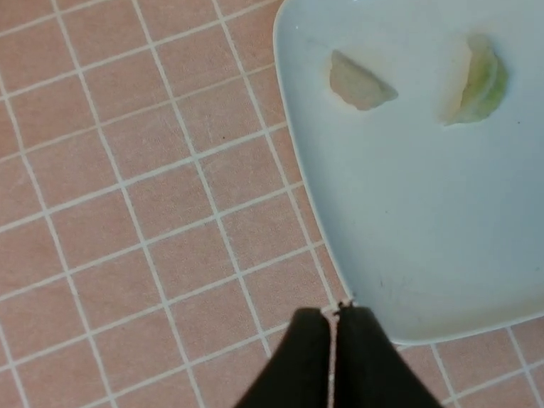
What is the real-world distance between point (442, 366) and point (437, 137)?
0.464 feet

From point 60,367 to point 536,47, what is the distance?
0.35 m

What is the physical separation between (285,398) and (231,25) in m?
0.36

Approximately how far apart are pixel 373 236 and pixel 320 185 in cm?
4.6

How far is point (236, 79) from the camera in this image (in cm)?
41.0

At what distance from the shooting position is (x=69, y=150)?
0.41 m

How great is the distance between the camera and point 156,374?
1.283 ft

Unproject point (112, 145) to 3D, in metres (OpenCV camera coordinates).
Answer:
(-0.099, -0.037, 0.407)

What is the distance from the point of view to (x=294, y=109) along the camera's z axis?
15.41 inches

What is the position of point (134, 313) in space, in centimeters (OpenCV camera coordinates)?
(-8.2, 6.6, 39.5)

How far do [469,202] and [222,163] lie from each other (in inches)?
6.15

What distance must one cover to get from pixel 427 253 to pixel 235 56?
0.570 feet

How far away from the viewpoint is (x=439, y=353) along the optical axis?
15.23 inches

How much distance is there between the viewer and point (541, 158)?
0.39m

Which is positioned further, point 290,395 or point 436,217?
point 436,217

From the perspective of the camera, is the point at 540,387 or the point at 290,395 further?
the point at 540,387

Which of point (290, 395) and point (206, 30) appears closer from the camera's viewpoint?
point (290, 395)

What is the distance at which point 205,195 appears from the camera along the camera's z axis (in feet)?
1.32

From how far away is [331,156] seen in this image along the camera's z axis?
15.62 inches

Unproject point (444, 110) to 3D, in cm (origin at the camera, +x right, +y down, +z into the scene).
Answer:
(10.9, -5.9, 39.8)

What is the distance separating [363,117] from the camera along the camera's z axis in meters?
0.40
